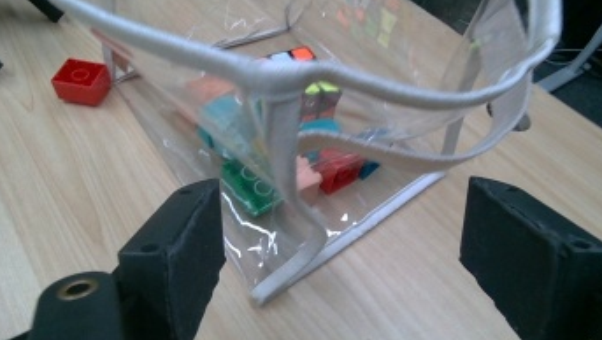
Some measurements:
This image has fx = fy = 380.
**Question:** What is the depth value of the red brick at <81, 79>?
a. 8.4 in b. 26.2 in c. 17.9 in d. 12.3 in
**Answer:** d

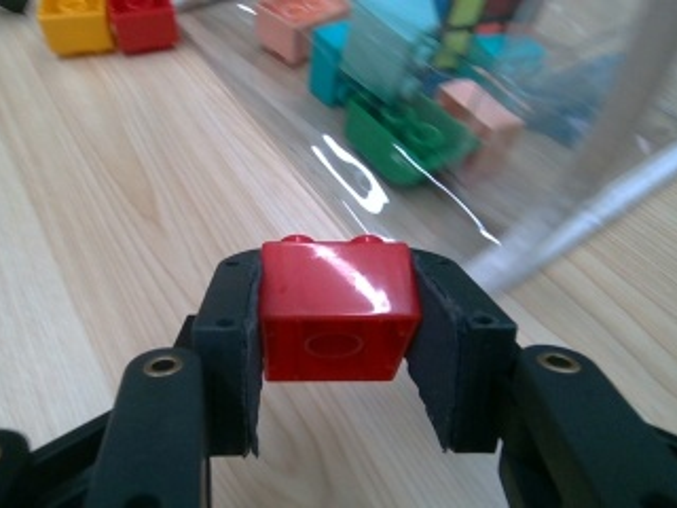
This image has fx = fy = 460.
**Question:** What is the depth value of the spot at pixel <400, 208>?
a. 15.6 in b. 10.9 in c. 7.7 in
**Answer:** c

